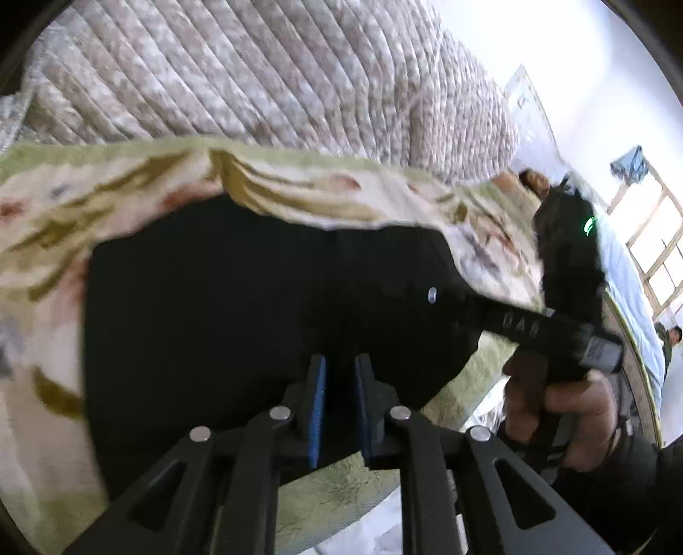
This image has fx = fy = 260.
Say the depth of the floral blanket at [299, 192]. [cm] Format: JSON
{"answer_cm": 33.9}
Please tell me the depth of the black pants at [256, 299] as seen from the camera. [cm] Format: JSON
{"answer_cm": 18.5}
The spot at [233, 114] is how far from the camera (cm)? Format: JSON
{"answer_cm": 34.4}
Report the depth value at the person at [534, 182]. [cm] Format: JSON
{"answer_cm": 136.0}
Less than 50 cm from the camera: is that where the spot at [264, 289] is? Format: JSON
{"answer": true}
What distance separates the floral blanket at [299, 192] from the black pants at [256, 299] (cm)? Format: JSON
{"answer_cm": 20.9}
